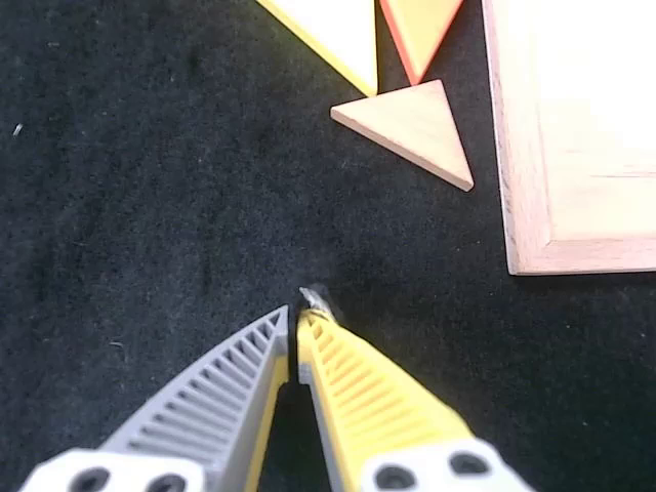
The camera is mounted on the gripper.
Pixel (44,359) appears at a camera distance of 5.5 inches.
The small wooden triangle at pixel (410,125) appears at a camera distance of 5.6 inches.
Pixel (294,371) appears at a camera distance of 5.3 inches.
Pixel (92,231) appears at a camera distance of 5.6 inches.
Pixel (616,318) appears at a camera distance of 5.3 inches.
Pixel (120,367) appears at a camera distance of 5.4 inches.
